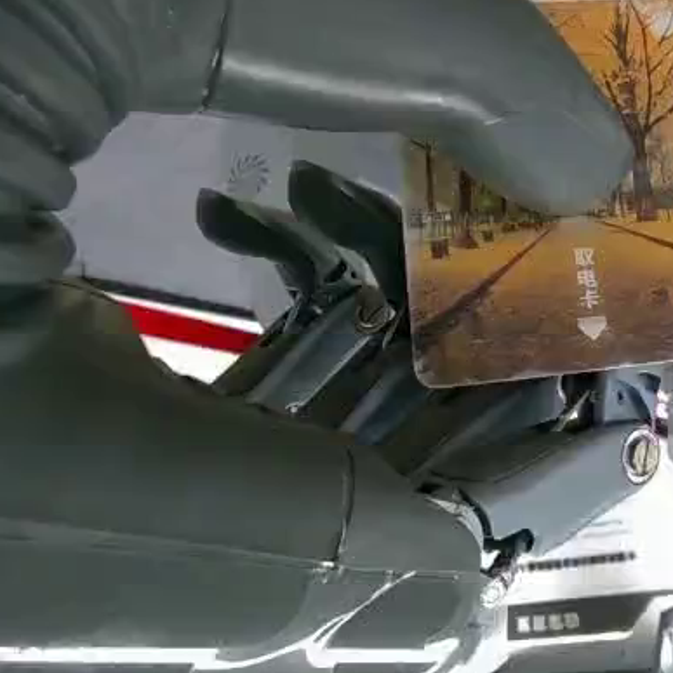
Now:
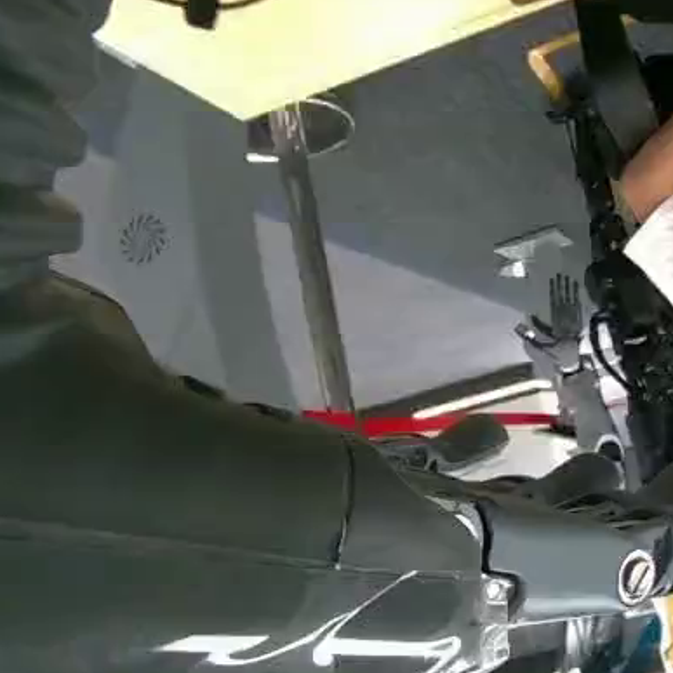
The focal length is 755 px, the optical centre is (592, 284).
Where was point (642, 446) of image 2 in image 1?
out of view
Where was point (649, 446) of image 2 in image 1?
out of view
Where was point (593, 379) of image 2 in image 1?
out of view
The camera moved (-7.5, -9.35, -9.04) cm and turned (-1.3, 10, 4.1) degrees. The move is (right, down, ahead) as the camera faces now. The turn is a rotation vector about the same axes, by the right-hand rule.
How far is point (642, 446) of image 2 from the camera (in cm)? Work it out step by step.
Same point in image 1: out of view, so can't triangulate
Depth ≈ 207.1 cm
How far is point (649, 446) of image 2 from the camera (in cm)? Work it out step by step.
Same point in image 1: out of view, so can't triangulate
Depth ≈ 205.4 cm
